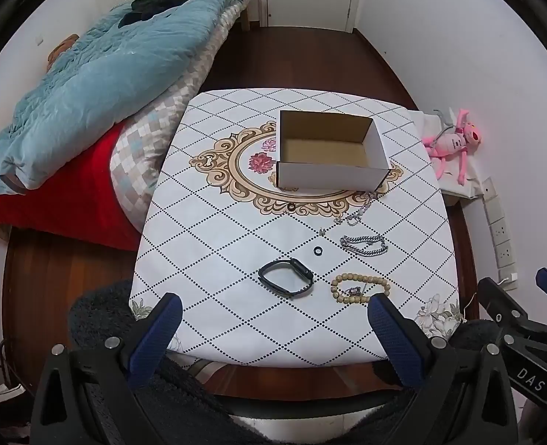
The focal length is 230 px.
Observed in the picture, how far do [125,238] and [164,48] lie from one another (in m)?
0.503

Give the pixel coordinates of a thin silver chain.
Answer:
[360,210]

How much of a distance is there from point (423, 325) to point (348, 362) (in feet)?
0.465

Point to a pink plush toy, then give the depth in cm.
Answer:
[452, 140], 65.5 cm

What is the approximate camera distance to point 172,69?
0.436 meters

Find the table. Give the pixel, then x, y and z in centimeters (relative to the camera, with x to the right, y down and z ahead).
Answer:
[234, 309], at (-5.5, 12.4, 30.2)

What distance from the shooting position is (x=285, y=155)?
15.71 inches

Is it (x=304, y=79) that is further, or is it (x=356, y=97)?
(x=304, y=79)

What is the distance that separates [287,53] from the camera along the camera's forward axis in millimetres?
1340

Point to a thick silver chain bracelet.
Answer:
(364, 245)

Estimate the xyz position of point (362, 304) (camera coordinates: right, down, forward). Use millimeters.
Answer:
(132, 122, 302)

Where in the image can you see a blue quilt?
[99,85]

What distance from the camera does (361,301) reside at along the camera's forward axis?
0.301 meters

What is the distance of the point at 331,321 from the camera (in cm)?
29.4

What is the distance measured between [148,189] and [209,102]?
250mm

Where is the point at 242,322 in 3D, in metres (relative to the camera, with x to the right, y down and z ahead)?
(-0.043, 0.141, 0.295)

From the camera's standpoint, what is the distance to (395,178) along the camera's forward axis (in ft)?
1.268

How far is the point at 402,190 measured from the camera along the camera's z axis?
376 mm

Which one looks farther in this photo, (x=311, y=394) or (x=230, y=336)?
(x=311, y=394)

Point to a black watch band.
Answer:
[286, 277]

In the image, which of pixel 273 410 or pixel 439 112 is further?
pixel 439 112

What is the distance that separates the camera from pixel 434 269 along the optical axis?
12.48 inches

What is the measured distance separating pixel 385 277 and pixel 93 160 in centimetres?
59.1
